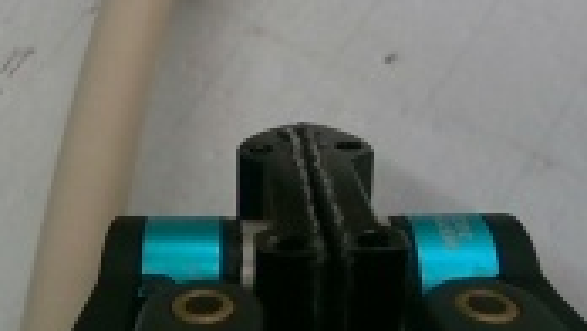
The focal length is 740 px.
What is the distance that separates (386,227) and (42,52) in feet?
0.366

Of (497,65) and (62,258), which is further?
(497,65)

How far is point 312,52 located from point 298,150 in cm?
5.2

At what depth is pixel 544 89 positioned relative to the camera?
0.123 metres

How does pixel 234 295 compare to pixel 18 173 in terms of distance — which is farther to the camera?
pixel 18 173

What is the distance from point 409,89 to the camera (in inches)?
5.10

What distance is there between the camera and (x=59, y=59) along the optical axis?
6.15 inches

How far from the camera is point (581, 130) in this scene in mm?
118

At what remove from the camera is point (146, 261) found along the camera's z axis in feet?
0.249

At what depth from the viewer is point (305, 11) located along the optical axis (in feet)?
0.469

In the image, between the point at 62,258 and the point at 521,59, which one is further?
the point at 521,59

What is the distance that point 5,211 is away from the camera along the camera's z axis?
0.143m

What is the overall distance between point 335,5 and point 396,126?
0.030 m

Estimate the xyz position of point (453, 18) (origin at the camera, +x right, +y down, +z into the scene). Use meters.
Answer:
(0.028, -0.026, 0.133)

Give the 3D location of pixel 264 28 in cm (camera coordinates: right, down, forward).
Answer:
(-0.6, -2.7, 14.4)

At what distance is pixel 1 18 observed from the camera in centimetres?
16.7

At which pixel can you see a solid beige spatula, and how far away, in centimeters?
(123, 75), 11.2 centimeters
